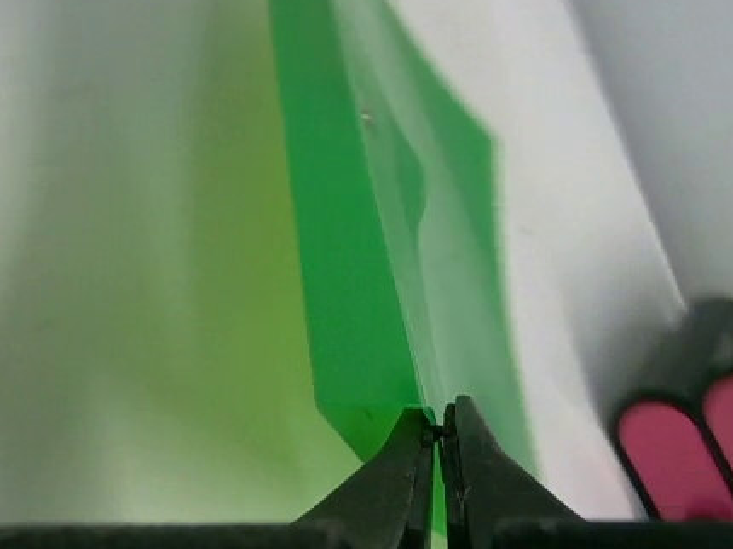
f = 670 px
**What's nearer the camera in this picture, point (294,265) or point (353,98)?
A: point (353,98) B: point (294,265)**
A

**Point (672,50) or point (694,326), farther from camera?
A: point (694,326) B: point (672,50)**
B

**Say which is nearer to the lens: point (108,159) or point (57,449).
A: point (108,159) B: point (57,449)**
B

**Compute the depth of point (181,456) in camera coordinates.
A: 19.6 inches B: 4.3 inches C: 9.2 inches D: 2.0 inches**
C

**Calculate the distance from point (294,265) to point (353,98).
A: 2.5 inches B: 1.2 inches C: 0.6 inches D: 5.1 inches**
D

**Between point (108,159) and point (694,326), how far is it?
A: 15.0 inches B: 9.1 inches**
A

